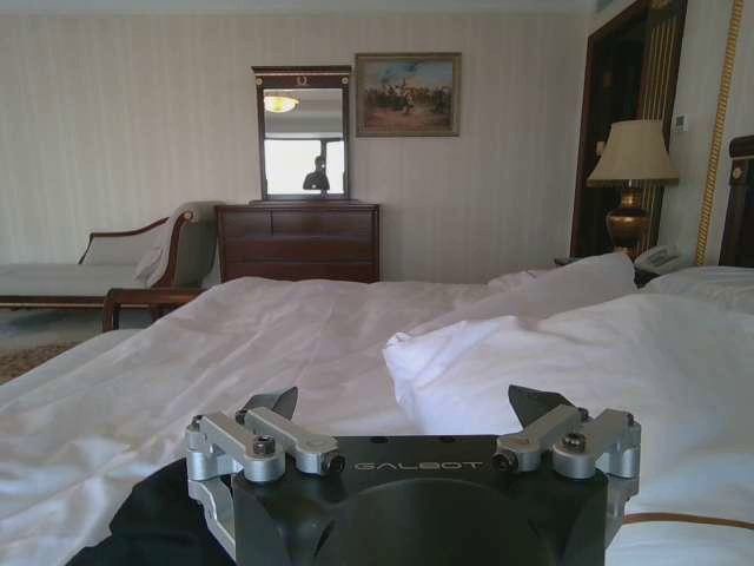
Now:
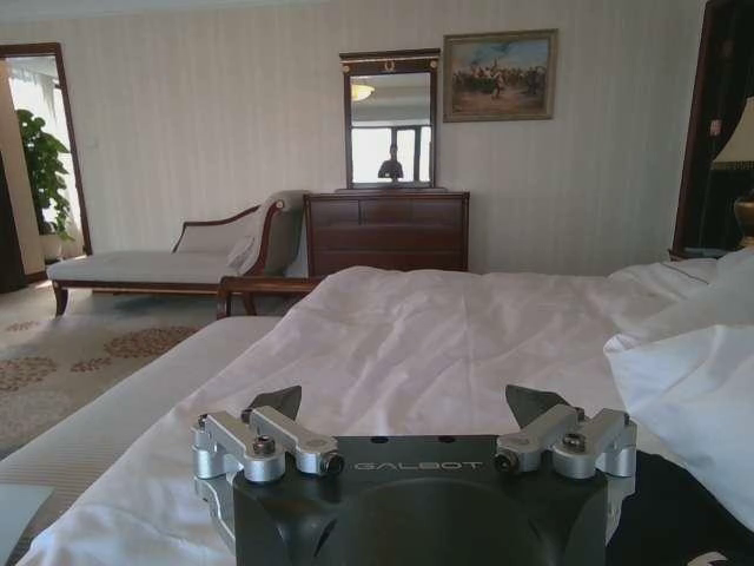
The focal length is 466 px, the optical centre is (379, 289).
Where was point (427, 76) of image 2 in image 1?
[339, 91]
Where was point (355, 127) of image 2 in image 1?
[268, 139]
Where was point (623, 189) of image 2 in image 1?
[525, 202]
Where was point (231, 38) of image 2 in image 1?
[140, 46]
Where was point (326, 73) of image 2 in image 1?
[240, 85]
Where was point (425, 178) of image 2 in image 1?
[339, 190]
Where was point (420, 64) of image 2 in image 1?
[331, 80]
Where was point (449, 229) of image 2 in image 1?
[362, 239]
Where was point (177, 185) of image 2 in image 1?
[83, 195]
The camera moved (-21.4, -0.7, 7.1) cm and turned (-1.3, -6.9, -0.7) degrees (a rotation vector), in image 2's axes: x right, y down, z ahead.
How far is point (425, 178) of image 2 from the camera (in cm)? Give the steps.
In image 1: (339, 190)
Lens distortion: small
With the camera's turn undone = (339, 190) rotated by (1.3, 6.9, 0.7) degrees = (396, 179)
Shift in x = 396 − 425 = -29 px
Pixels from centre = 396 − 379 = 17 px
Depth = (focal length × move right − pixels from centre × move ahead) ÷ shift = (466 × (-21.4) − 17 × 7.1) ÷ (-29) = (-9972.4 − 120.7) ÷ (-29) = -10093.1 ÷ (-29) = 348.0 cm
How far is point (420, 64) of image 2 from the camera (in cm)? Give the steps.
In image 1: (331, 80)
Lens distortion: small
With the camera's turn undone = (331, 80) rotated by (1.3, 6.9, 0.7) degrees = (390, 68)
Shift in x = 390 − 420 = -30 px
Pixels from centre = 390 − 379 = 11 px
Depth = (focal length × move right − pixels from centre × move ahead) ÷ shift = (466 × (-21.4) − 11 × 7.1) ÷ (-30) = (-9972.4 − 78.1) ÷ (-30) = -10050.5 ÷ (-30) = 335.0 cm
